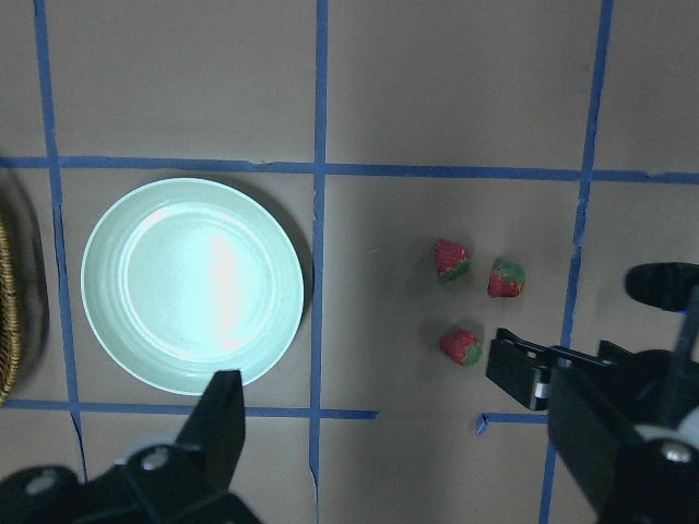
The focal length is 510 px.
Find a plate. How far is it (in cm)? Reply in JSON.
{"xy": [192, 281], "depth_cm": 47.2}
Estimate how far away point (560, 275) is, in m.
0.474
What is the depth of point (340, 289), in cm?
47.7
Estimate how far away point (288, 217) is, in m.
0.462
